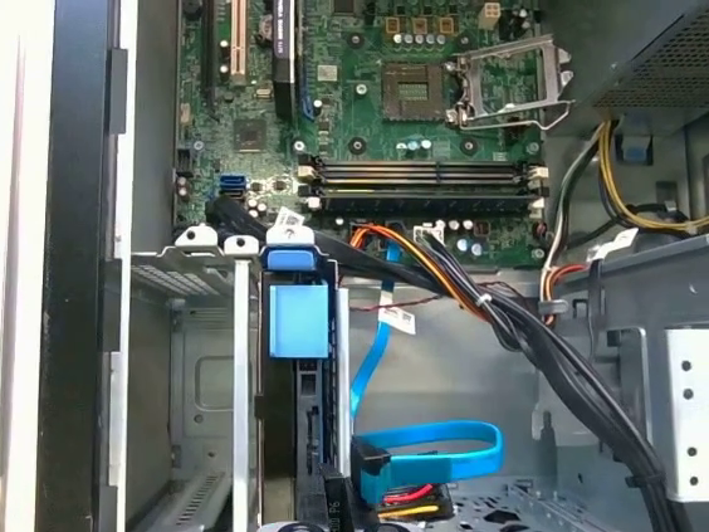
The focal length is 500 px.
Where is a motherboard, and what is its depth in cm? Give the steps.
Pixel: (319, 106)
Opposite edges: (179, 133), (539, 133)
Apparent size = 539 − 179 = 360 px
True size ≈ 24.1 cm
Depth = focal length × true size / apparent size = 500 × 24.1 / 360 = 33.5 cm
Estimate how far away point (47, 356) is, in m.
0.160
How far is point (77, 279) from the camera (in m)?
0.163
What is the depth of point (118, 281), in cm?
16.9
